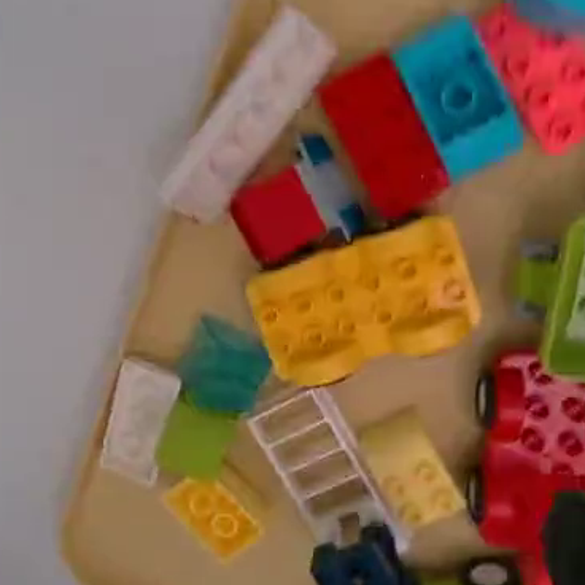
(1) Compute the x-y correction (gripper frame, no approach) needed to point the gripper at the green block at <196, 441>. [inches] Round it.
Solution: The in-plane displacement from the gripper axis to the green block at <196, 441> amounts to 1 in left and 5 in down.
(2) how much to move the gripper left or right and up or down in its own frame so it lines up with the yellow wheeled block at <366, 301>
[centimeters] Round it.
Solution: The sideways and vertical offset from the gripper's axis to the yellow wheeled block at <366, 301> is 5 cm right and 5 cm down.
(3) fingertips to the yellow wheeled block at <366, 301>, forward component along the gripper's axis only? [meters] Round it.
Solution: The yellow wheeled block at <366, 301> is 0.18 m ahead.
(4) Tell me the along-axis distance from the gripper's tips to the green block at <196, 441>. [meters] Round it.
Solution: Still 0.18 m.
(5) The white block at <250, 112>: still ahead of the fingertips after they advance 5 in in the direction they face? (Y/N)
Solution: Y
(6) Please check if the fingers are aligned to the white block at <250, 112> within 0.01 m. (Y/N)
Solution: N
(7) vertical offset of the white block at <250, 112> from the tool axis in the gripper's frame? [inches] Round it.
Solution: The up/down move of the end effector in its own frame that lines it up with the white block at <250, 112> is 1 in up.
